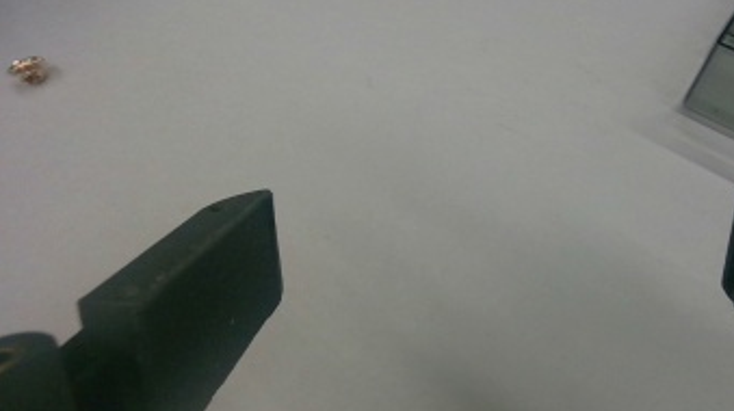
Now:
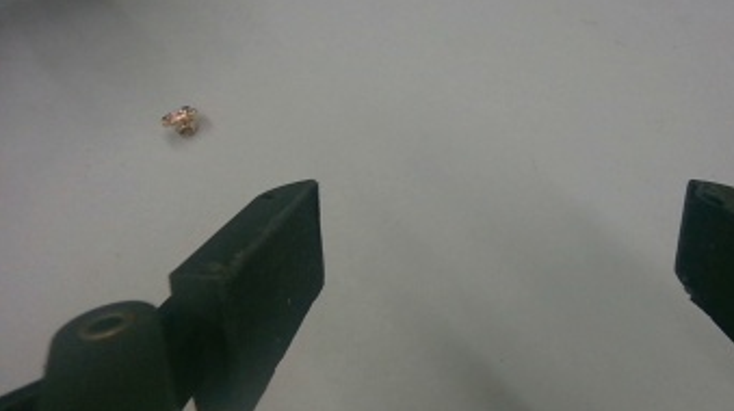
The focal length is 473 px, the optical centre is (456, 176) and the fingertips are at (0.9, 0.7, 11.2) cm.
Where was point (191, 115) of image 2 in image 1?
[37, 64]
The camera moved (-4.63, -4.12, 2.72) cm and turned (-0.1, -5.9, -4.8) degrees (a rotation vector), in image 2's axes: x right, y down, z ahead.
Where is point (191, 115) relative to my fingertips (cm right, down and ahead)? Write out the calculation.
In image 1: (37, 64)
Lens distortion: small
With the camera's turn undone = (37, 64) rotated by (0.1, 5.9, 4.8) degrees = (126, 42)
Parallax in y = 42 - 115 = -73 px
Pixels from centre = 42 - 176 = -134 px
Depth = (focal length * move down - pixels from centre * move ahead) / parallax = (473 * (-4.12) - (-134) * 2.72) / (-73) = (-1948.76 - (-364.48)) / (-73) = -1584.28 / (-73) = 21.7 cm
Right of the camera = (x - centre x) * depth / focal length = (191 - 456) * 21.7 / 473 = -12.2 cm
Down from the camera = (y - centre y) * depth / focal length = (115 - 176) * 21.7 / 473 = -2.8 cm
Offset = (right, down, depth) - fingertips = (-12.2, -2.8, 21.7) - (0.9, 0.7, 11.2) = (-13.1, -3.5, 10.5) cm
Would the fingertips close on that exact spot? no
